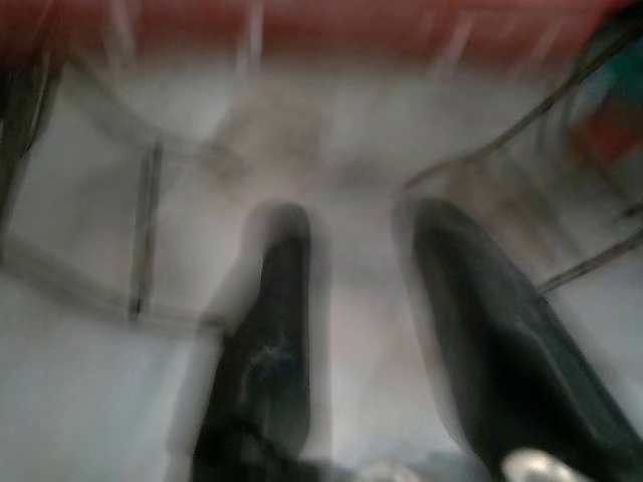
whether pixel 195,210 is farther from the viewer than pixel 541,468
Write 1 for yes and 0 for no.
=> 1
I need to know if pixel 537,216 is closer than 10 in to the camera. Write 1 for yes and 0 for no.
=> 0
Compute the depth of pixel 23,305 in camera coordinates. Use inches.
=> Measured from the camera, pixel 23,305 is 32.0 in away.
Which is nearer to the camera, would you say: pixel 284,147 or pixel 257,440?
=> For pixel 284,147 versus pixel 257,440, closer to the camera is pixel 257,440.
How far does pixel 628,125 lie from the point of view of this shot (inches)?
=> From the viewpoint of this photo, pixel 628,125 is 33.5 in away.
what is distance between pixel 537,216 and pixel 284,147
Use inches.
=> The real-world distance between pixel 537,216 and pixel 284,147 is approximately 22.0 in.
